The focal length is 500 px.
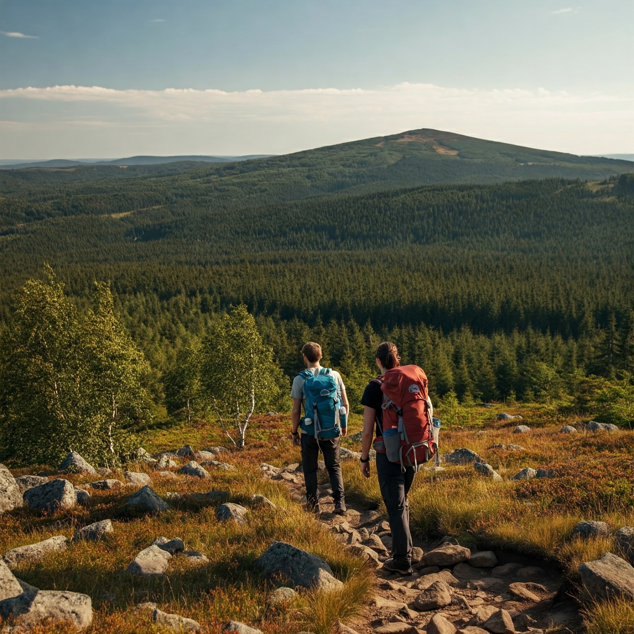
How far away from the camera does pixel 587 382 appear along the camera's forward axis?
3656cm

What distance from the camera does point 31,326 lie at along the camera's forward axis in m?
24.5

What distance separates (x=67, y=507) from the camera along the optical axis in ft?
32.1

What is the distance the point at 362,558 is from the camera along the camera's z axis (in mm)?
6730

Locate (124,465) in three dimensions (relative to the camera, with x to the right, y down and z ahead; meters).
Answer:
(-6.91, 5.33, 17.80)

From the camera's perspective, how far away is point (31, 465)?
80.5 ft

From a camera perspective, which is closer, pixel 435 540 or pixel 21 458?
pixel 435 540

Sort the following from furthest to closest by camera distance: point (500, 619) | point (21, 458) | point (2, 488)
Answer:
1. point (21, 458)
2. point (2, 488)
3. point (500, 619)

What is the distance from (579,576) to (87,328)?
23.7m

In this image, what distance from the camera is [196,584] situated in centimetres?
615

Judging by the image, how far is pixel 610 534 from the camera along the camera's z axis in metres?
6.70

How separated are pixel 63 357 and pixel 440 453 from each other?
18663mm

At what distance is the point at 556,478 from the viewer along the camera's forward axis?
32.0 ft

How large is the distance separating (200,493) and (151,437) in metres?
37.9

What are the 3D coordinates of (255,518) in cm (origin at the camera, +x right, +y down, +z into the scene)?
(-108, 353, 866)

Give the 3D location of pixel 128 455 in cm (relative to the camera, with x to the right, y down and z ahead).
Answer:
(-944, 693, 2486)

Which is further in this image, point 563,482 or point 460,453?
point 460,453

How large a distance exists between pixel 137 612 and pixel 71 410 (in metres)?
20.2

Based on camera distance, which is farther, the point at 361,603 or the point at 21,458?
the point at 21,458

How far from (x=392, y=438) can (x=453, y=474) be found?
19.4 feet

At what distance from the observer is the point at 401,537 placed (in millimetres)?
6852

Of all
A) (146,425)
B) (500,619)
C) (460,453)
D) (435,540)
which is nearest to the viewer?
(500,619)

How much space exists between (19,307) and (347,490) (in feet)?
68.1
